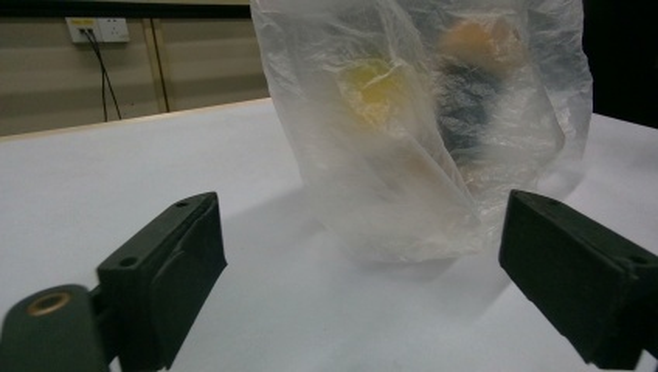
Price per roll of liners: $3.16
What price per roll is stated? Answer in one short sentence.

The price per roll is $3.16.

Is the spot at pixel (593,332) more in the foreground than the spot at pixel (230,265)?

Yes

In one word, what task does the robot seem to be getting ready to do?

Grasping

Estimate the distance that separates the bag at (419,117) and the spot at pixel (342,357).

0.125 metres

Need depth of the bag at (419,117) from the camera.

0.168 metres

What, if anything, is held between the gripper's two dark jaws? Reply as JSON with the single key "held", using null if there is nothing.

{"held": null}

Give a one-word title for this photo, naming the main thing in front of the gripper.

Bag

